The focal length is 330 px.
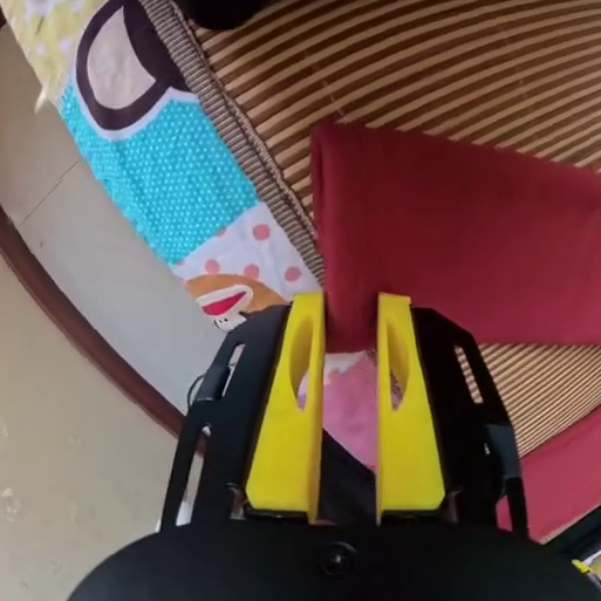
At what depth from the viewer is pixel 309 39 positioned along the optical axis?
0.111m

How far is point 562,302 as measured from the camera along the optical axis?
0.504ft

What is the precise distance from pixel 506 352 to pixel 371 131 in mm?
150

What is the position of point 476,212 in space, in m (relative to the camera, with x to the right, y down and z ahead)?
(0.083, -0.043, 0.139)

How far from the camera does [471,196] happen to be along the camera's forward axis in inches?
5.37

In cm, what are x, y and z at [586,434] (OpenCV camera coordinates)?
(26.5, 12.9, 21.7)

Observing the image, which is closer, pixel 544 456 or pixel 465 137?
pixel 465 137

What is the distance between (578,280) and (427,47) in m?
0.153

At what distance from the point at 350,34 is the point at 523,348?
19.7 cm

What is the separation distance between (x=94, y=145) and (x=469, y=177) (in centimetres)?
19.3

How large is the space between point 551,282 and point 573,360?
0.282ft

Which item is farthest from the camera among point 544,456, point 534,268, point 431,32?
point 544,456

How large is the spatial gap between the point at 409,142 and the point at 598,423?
311 mm

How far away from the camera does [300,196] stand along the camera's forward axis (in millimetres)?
142

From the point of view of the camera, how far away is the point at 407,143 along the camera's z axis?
0.125 meters

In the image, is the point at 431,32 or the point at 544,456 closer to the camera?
the point at 431,32

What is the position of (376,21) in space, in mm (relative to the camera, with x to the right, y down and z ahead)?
(27, -117, 105)

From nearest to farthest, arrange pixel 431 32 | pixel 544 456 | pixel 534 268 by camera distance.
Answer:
1. pixel 431 32
2. pixel 534 268
3. pixel 544 456

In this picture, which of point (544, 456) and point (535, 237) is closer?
point (535, 237)

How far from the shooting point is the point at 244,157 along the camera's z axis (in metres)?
0.144

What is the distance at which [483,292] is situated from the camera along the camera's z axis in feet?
0.516

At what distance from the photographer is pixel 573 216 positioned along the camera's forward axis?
0.132 m

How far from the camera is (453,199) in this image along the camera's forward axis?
137 millimetres
